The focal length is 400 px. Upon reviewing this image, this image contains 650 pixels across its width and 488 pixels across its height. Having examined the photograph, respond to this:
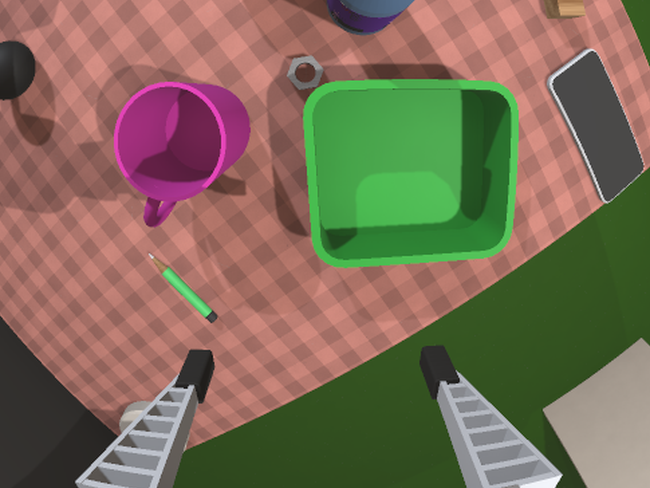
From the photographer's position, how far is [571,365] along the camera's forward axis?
1343mm

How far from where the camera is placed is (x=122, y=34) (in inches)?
11.42

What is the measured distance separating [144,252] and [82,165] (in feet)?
0.344

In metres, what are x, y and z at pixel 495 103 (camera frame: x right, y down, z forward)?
(0.137, -0.112, 0.291)

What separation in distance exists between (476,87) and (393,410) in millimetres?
1334

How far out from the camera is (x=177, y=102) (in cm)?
31.2

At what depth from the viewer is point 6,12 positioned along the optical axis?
10.56 inches

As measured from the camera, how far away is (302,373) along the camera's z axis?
1.366ft

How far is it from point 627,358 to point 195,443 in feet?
5.443

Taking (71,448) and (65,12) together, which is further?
(71,448)

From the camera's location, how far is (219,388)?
16.67 inches

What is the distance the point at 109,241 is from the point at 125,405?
222 mm

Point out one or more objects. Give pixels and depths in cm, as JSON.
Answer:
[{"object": "block", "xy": [563, 2], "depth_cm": 26.5}, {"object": "ball", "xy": [7, 70], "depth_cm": 24.8}, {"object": "mug", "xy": [178, 141], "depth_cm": 32.4}, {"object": "pen", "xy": [185, 290], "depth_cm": 36.8}, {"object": "phone", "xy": [597, 124], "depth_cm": 31.7}, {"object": "nut", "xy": [300, 62], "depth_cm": 29.5}]

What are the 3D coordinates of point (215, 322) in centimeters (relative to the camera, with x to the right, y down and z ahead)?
(-11.0, 7.9, 39.2)

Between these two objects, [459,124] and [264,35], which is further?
[459,124]

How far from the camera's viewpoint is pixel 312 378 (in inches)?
16.51

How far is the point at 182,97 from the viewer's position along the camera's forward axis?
31.0 centimetres
